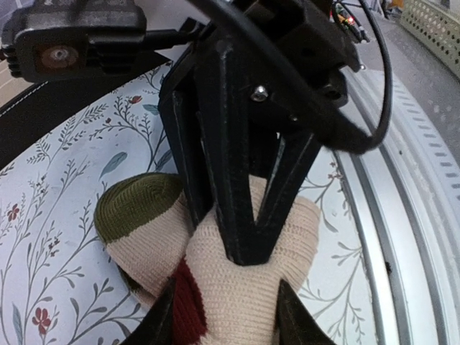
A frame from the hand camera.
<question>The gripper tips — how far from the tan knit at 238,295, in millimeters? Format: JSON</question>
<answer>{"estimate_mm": 22}</answer>
